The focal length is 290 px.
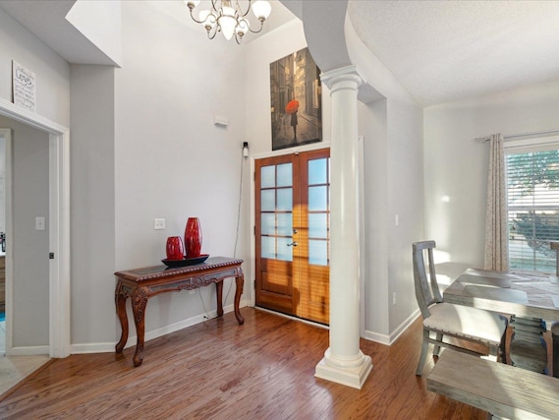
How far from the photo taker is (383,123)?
2850mm

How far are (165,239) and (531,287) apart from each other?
3.23 m

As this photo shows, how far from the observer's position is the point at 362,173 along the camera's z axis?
2.96m

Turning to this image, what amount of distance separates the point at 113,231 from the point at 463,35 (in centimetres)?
351

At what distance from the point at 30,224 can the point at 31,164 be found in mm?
553

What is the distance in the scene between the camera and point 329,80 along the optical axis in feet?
7.55

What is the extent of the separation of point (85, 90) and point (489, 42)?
363 cm

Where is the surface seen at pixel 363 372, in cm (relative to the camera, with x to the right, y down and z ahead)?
(65, 124, 219)

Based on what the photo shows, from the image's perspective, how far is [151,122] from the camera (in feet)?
10.0

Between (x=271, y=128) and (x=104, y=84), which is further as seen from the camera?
(x=271, y=128)

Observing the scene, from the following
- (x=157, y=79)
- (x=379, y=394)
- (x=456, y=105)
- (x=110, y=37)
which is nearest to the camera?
(x=379, y=394)

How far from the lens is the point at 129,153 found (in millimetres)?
2865

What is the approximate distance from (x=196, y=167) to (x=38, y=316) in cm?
206

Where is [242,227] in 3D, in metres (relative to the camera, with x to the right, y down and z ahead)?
(-0.51, 0.24, 3.97)

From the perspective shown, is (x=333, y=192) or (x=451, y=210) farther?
(x=451, y=210)

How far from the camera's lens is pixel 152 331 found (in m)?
3.00

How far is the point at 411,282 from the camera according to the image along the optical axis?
132 inches

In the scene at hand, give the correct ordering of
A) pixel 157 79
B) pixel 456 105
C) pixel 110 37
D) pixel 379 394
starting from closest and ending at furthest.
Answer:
pixel 379 394
pixel 110 37
pixel 157 79
pixel 456 105

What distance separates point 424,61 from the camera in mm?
2750

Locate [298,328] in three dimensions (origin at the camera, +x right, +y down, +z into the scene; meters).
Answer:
(0.21, 1.32, 3.23)

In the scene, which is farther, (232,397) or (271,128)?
(271,128)

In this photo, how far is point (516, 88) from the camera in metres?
3.27

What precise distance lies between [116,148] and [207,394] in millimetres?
2276
